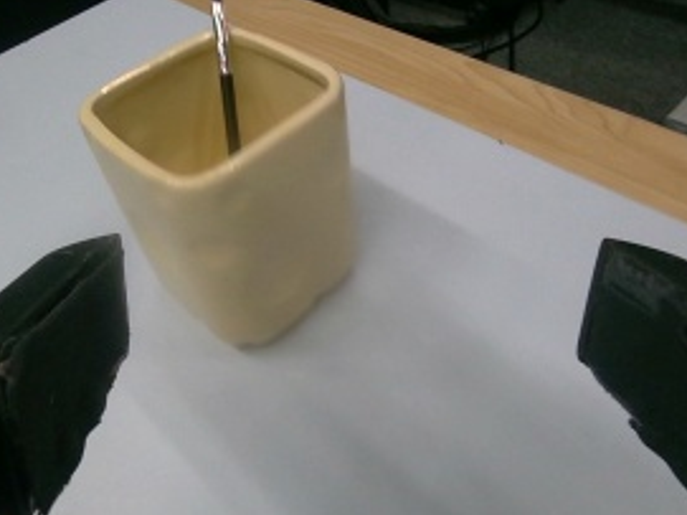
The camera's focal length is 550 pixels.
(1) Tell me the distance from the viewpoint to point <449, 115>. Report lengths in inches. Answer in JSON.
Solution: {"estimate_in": 15.5}
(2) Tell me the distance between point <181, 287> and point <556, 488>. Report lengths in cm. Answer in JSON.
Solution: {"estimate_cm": 17.1}
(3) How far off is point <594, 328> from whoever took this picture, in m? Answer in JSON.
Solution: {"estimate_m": 0.094}
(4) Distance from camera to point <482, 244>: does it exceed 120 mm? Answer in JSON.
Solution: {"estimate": true}
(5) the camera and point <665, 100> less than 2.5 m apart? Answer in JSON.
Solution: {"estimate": true}
